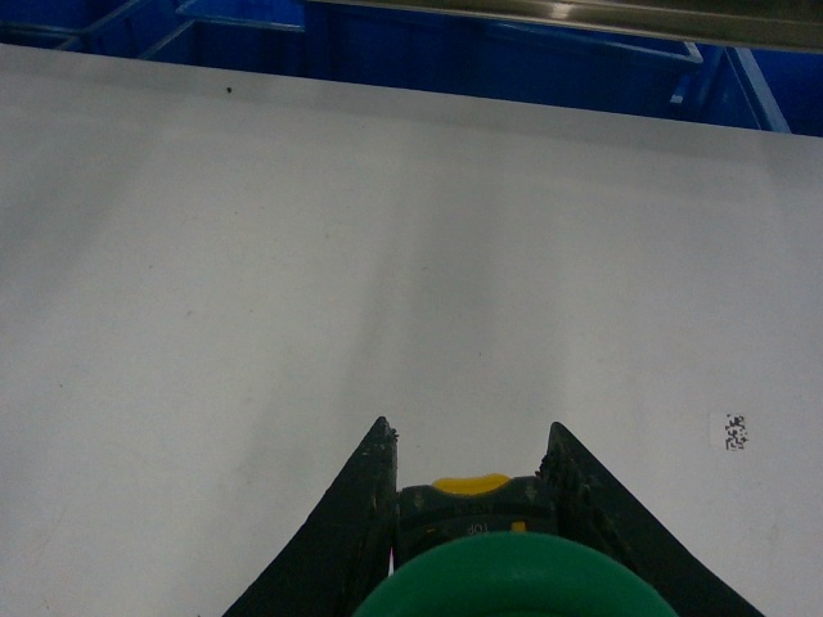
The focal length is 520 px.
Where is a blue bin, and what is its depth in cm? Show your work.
Pixel: (470, 57)
Edges: (308, 38), (679, 79)
Span in pixels = sqrt((679 - 308)**2 + (79 - 38)**2) = 373 px
Physical span ~ 46.0 cm
Depth = focal length * physical span / span in pixels = 520 * 46.0 / 373 = 64.1 cm
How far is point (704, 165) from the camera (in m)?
0.35
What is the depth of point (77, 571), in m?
0.21
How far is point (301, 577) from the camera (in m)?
0.06
